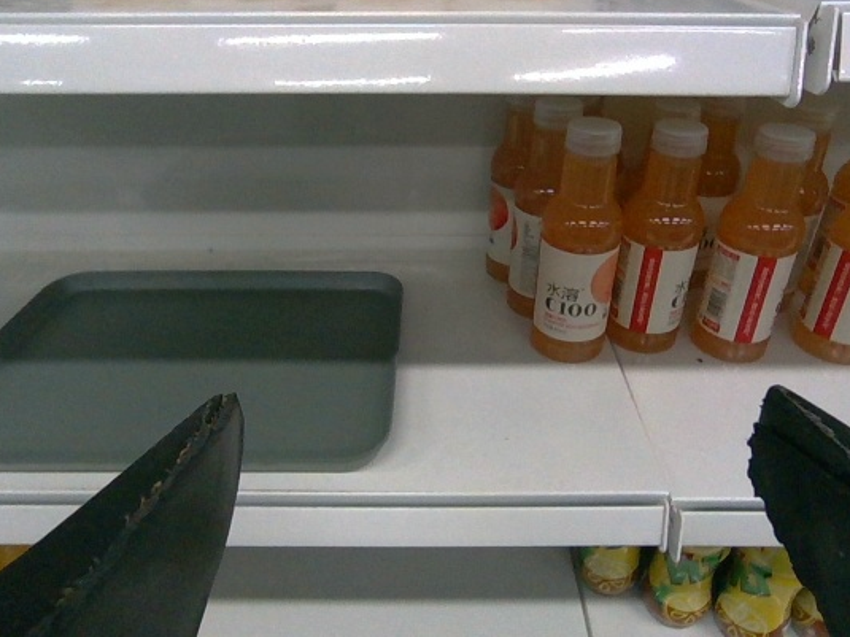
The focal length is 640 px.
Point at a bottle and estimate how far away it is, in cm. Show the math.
Pixel: (761, 227)
Edge pixels: (718, 358), (795, 126)
Size in pixels = √((795 - 718)² + (358 - 126)²) = 244 px
True size ≈ 19.5 cm
Depth = focal length · true size / size in pixels = 640 · 19.5 / 244 = 51.1 cm
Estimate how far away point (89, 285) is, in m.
0.625
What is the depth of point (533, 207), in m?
0.537
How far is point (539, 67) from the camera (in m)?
0.257
